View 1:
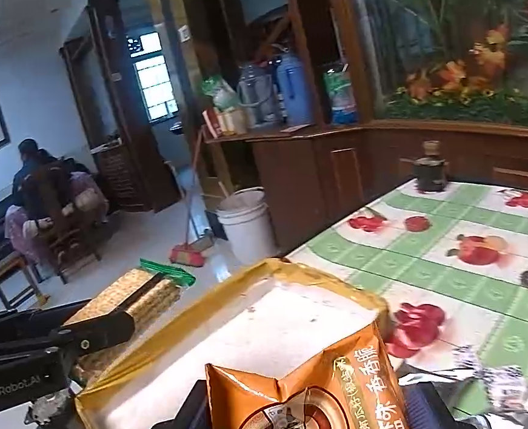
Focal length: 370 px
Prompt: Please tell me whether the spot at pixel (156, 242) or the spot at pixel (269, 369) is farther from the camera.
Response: the spot at pixel (156, 242)

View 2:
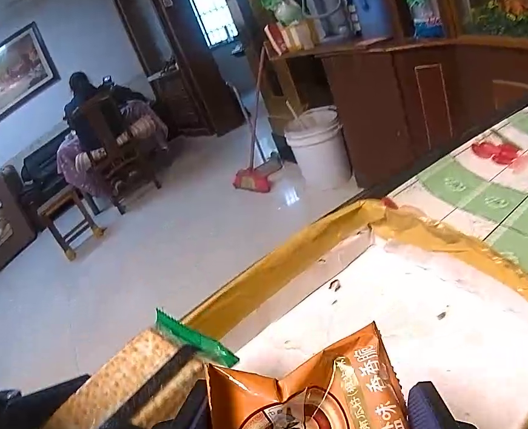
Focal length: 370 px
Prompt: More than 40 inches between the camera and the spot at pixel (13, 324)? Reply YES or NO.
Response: YES

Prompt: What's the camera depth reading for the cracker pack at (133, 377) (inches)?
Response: 6.1 inches

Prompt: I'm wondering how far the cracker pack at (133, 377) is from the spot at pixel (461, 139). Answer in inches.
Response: 16.6 inches

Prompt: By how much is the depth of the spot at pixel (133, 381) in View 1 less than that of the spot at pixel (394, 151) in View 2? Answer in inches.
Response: 46.2 inches

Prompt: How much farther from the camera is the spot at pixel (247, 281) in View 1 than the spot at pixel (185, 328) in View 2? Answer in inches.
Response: 10.9 inches

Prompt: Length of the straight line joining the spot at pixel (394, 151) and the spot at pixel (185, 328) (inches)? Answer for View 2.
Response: 59.6 inches

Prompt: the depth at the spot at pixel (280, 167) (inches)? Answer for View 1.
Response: 71.1 inches

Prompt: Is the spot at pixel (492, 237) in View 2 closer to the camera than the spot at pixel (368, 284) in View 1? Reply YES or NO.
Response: YES

